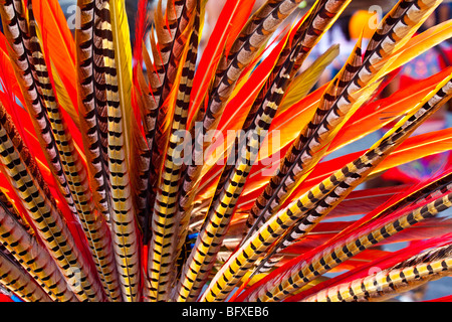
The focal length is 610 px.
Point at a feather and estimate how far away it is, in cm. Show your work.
Location: (77, 178)
Endpoints: (29, 11), (116, 299)
Span in pixels = sqrt((116 - 29)^2 + (299 - 11)^2) = 301 px
Real span: about 45.0 cm
Distance from the camera = focal length * real span / span in pixels = 610 * 45.0 / 301 = 91.2 cm
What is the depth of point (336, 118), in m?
0.83
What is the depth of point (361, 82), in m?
0.80
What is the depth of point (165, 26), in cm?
82.9
